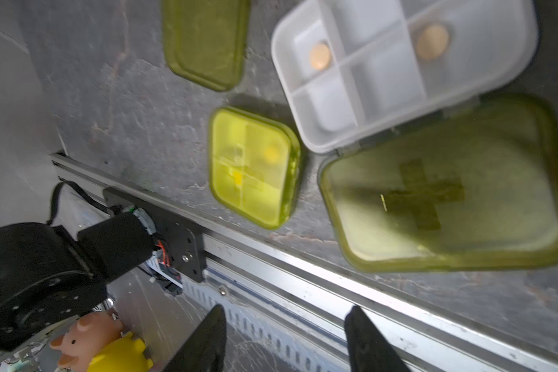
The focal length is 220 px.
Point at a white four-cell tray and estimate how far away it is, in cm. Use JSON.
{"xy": [377, 88], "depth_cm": 10.8}
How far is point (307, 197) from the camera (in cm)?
15.6
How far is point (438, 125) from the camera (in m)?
0.103
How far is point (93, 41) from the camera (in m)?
0.230
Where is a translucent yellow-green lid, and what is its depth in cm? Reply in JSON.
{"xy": [255, 150], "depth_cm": 14.2}
